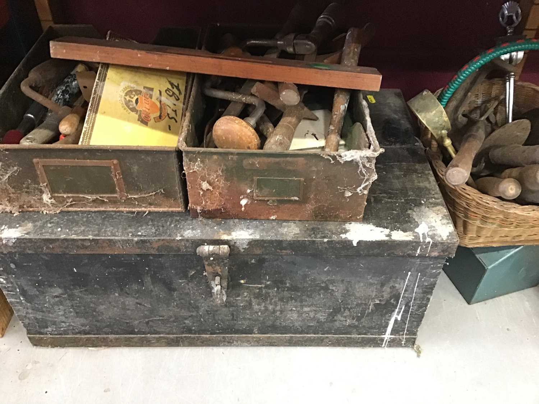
Question: Find the depth of the wooden tool handle at (342, 92).
Answer: about 116.4 centimetres

Question: From the camera's point of view, is the point at (500, 306) or the point at (67, 282) farther away?
Answer: the point at (500, 306)

Question: From the camera, how far is the metal latch?
Answer: about 113.9 centimetres

Question: Give the depth of the metal tool box at (271, 170) relative to the camera.
Answer: about 107.5 centimetres

Question: How much distance separates the camera from the point at (355, 225)?
Answer: about 114.3 centimetres

Question: Judging from the image, how far is the wooden tool handle at (342, 92) from the metal latch at (216, 269)?
Answer: about 34.9 centimetres

Question: Determine whether the point at (202, 243) is positioned at a distance of less than 67 centimetres from the camera.
Answer: no

